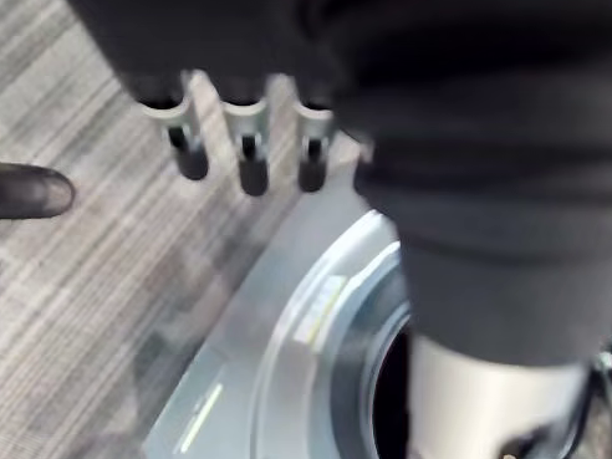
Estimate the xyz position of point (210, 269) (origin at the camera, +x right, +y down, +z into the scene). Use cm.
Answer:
(-15.7, 6.4, 60.8)

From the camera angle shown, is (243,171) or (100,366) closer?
(243,171)

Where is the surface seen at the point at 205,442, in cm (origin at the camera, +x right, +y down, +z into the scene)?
(-11.8, 24.9, 41.7)

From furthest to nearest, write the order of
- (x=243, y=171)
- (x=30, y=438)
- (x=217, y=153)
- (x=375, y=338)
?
1. (x=217, y=153)
2. (x=30, y=438)
3. (x=375, y=338)
4. (x=243, y=171)

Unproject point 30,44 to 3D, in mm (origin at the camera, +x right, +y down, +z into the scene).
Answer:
(-350, -234, 487)

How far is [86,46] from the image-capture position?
0.521 m

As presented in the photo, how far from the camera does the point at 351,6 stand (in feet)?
0.173

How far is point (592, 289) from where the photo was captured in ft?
0.168

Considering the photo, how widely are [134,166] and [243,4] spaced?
546 millimetres

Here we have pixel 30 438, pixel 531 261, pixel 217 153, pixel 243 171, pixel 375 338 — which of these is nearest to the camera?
pixel 531 261

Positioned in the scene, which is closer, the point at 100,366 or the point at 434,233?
the point at 434,233

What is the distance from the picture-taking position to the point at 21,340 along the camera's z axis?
0.463 m

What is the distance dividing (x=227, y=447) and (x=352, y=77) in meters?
0.429

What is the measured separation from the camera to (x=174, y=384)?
56.6 centimetres

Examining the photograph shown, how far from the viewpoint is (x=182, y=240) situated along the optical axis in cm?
58.4

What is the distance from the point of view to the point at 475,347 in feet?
0.193

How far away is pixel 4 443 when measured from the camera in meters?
0.445

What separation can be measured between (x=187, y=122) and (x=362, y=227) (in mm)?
356

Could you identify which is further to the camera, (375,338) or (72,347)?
(72,347)

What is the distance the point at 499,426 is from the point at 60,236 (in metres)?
0.564

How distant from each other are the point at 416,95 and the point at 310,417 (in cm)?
34.9

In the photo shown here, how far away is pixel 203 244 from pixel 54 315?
228 millimetres

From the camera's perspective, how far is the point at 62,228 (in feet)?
1.626
